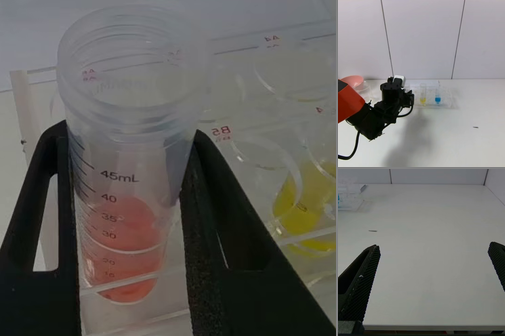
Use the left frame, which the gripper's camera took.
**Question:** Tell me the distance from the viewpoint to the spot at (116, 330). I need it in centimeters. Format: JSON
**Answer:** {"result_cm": 17.3}

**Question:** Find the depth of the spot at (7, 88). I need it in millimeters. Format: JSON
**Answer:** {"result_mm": 233}

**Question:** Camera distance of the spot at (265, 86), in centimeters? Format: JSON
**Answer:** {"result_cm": 25.9}

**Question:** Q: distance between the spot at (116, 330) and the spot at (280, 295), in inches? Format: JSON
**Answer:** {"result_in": 4.4}

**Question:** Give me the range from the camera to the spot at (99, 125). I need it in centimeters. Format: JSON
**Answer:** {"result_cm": 9.1}

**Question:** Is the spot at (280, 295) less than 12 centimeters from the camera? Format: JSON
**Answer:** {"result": true}

